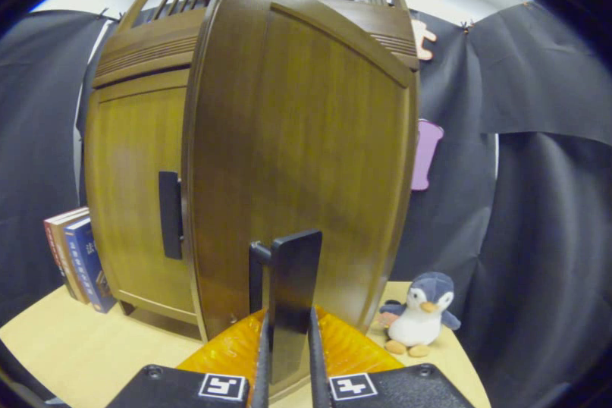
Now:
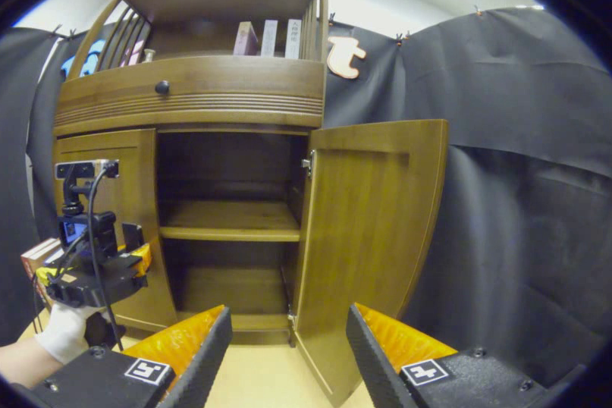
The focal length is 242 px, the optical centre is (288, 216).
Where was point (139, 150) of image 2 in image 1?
[188, 93]
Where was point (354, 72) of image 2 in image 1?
[428, 54]
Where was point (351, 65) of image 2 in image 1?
[423, 47]
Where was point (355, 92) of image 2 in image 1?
[432, 74]
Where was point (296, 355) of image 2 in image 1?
hidden
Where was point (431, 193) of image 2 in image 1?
moved
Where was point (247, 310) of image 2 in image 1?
hidden
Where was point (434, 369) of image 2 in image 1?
on the gripper
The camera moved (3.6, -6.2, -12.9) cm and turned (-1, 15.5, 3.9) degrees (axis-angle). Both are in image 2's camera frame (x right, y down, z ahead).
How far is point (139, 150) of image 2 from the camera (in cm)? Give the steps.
Same point in image 1: (188, 93)
Lens distortion: too large to triangulate
Estimated depth: about 36.5 cm
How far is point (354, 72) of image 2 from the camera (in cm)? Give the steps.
Same point in image 1: (428, 54)
Lens distortion: too large to triangulate
Estimated depth: about 88.3 cm
